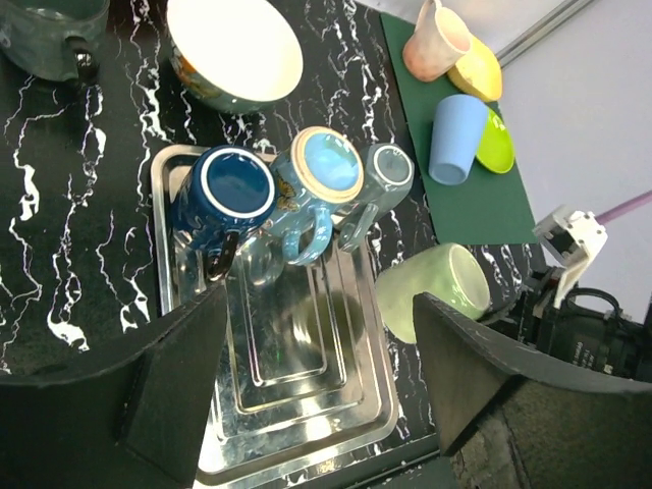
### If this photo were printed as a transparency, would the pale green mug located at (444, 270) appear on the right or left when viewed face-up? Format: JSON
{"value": "right"}

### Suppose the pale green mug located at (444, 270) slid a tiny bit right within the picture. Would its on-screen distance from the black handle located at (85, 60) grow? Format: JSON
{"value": "yes"}

